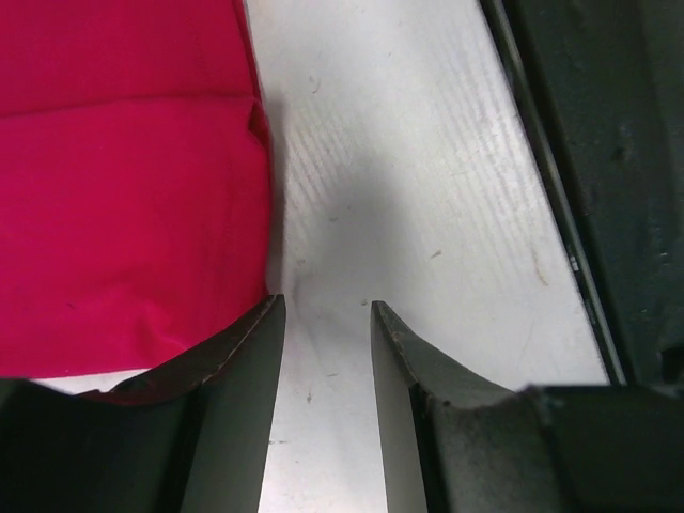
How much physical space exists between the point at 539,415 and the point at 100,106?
18.4 cm

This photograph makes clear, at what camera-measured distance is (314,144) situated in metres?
0.153

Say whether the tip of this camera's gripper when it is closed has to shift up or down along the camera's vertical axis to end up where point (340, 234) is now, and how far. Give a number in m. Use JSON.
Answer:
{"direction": "up", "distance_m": 0.027}

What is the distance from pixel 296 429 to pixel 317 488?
0.106 ft

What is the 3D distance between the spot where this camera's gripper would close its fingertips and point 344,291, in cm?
1.8

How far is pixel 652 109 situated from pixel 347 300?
0.396 ft

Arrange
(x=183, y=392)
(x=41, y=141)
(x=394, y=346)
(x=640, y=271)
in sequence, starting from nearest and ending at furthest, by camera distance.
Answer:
(x=183, y=392) → (x=394, y=346) → (x=640, y=271) → (x=41, y=141)

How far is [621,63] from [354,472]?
0.186 m

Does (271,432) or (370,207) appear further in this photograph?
(271,432)

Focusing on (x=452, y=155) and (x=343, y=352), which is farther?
(x=343, y=352)

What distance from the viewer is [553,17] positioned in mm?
131

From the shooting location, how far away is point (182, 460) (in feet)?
0.198

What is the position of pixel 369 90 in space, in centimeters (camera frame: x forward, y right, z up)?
(14.5, 1.0, 5.9)

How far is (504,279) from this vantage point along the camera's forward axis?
154mm

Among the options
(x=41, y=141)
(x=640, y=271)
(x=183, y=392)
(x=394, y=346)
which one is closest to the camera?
(x=183, y=392)

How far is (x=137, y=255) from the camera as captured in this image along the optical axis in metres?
0.176

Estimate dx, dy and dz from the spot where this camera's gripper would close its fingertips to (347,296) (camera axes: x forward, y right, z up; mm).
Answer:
(17, 8, 3)

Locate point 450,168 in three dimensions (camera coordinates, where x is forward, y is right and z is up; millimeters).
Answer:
(148, 39, 33)

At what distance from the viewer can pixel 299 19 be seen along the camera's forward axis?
0.143m

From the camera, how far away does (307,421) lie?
18.4 cm

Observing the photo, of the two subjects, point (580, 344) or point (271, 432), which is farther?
point (271, 432)

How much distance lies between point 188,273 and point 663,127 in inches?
7.03

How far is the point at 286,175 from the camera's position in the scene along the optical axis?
0.157 m

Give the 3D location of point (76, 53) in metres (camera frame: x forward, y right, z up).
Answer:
(0.154, -0.098, 0.077)

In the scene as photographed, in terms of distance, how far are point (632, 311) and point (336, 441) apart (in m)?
0.128

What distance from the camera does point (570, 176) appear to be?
0.465 ft

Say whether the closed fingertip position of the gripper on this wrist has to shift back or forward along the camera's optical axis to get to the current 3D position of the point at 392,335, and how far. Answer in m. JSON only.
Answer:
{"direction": "back", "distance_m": 0.043}
